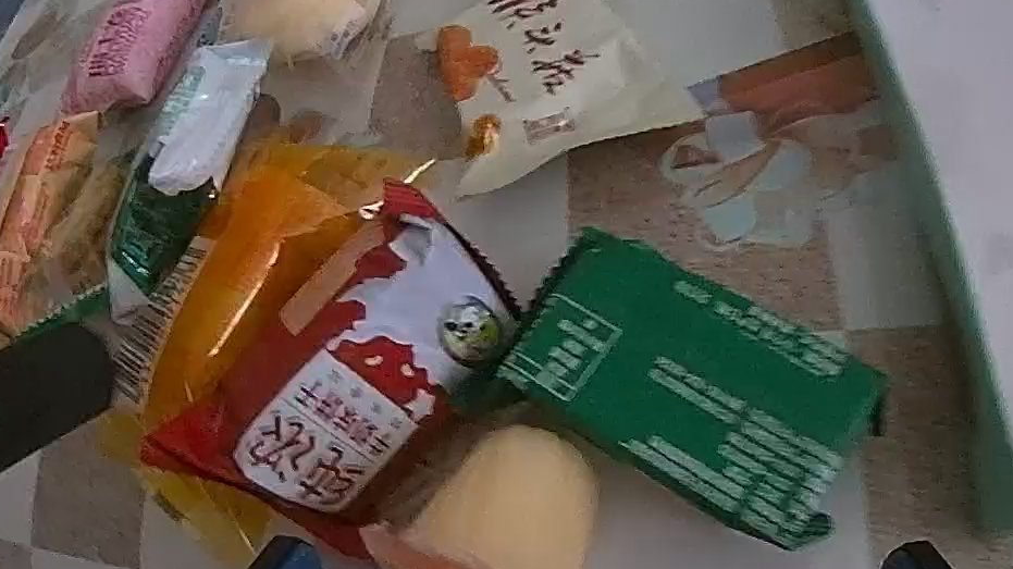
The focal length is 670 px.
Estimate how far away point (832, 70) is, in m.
0.18
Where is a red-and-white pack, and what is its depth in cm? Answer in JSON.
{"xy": [356, 385], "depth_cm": 13.0}
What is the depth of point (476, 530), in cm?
11.6
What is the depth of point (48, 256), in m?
0.18
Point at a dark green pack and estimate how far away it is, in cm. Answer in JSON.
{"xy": [704, 396], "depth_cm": 12.7}
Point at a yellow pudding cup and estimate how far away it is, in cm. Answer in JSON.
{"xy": [519, 516], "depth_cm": 12.0}
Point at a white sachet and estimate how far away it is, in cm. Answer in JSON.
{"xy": [552, 59], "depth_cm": 17.0}
